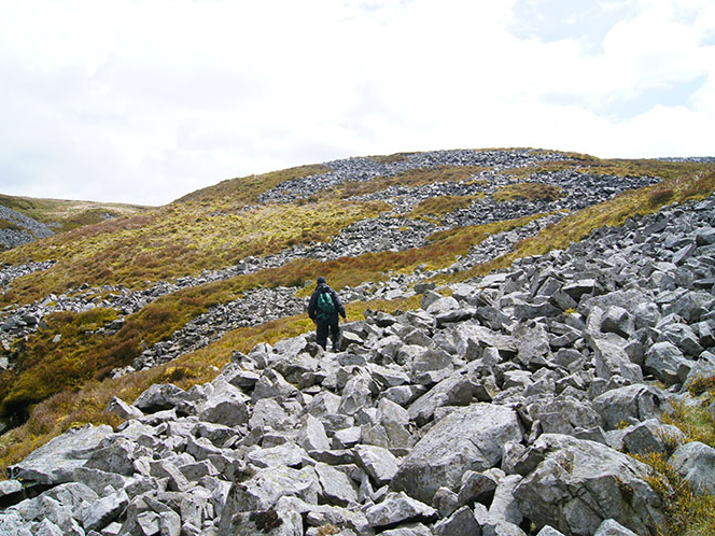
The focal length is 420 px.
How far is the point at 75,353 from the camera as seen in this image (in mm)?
24074

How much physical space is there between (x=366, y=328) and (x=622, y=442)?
1040 cm

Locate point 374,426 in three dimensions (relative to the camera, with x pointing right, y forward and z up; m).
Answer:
(0.31, 7.92, -2.99)

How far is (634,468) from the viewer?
514 centimetres

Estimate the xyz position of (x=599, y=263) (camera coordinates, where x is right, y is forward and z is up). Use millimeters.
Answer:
(8926, 15765, 180)

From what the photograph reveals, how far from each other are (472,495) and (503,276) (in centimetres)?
1604

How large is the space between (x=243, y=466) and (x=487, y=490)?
3917 millimetres

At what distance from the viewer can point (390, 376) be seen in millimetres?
10619

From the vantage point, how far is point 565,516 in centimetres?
486

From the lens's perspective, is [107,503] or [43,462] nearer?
[107,503]

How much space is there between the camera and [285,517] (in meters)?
5.19

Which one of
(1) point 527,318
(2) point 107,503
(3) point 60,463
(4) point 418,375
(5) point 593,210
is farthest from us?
(5) point 593,210

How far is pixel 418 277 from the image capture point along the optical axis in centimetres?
2942

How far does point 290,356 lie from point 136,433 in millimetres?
5568

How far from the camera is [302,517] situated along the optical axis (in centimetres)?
546

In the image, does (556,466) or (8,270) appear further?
(8,270)

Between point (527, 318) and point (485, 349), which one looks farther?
point (527, 318)

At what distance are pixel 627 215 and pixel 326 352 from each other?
1894 centimetres

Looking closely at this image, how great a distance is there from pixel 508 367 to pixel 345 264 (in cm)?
2638

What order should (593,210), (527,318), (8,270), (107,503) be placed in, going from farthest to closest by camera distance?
(8,270)
(593,210)
(527,318)
(107,503)

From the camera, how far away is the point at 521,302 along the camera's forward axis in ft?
45.9

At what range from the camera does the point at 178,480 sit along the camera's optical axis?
276 inches

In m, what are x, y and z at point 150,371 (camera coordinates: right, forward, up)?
(-7.83, 15.63, -3.92)
